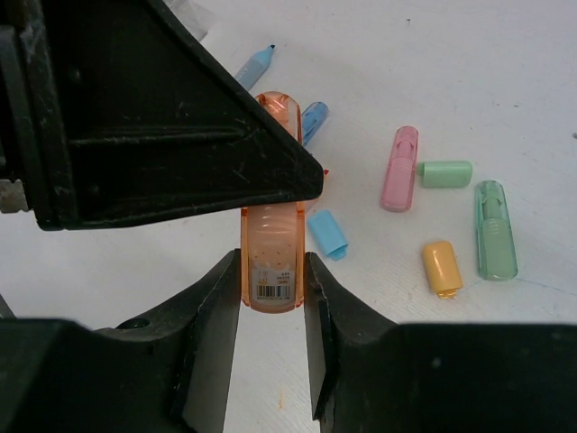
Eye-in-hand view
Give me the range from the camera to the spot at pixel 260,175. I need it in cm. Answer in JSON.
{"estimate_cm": 11.9}
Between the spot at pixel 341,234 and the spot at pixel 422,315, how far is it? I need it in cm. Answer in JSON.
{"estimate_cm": 9.4}
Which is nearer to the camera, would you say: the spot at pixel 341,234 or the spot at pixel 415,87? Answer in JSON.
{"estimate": "spot at pixel 341,234"}
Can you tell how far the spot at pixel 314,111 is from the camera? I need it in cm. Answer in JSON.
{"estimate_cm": 36.7}
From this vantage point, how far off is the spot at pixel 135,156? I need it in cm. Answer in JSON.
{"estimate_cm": 10.4}
